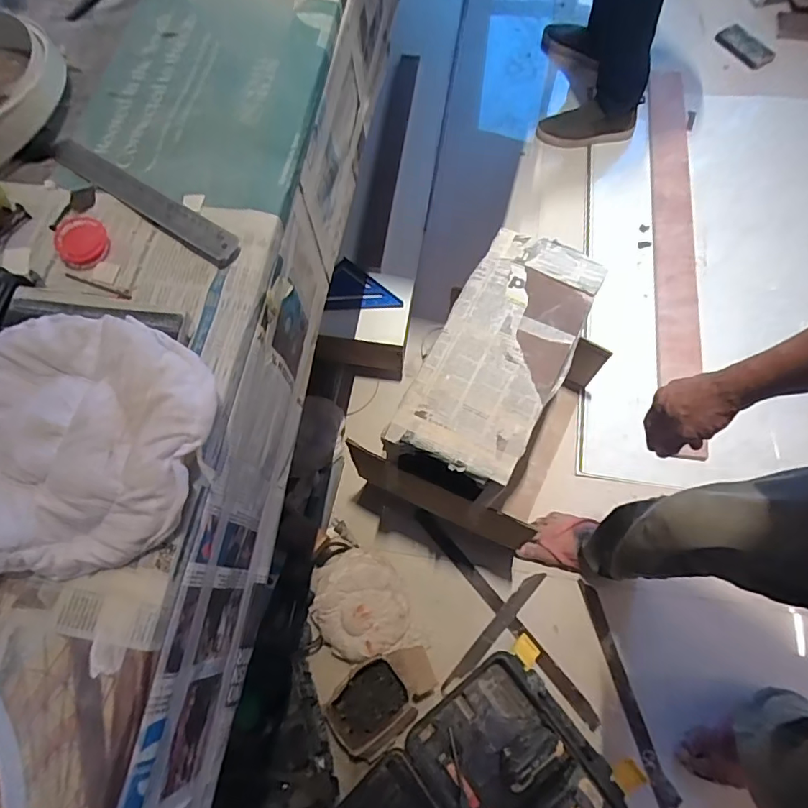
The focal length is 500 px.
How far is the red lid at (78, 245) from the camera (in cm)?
43.8
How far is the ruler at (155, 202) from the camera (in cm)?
45.6
